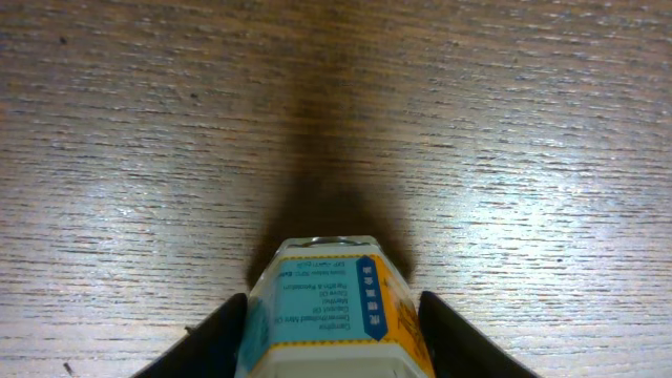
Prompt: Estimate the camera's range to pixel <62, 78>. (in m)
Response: 0.065 m

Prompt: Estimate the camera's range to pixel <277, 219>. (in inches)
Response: 3.3 in

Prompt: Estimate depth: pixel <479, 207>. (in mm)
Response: 86 mm

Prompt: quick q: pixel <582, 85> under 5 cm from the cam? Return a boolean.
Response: false

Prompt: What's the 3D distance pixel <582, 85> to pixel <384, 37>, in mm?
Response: 43 mm

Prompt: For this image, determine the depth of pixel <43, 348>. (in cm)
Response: 10.9 cm

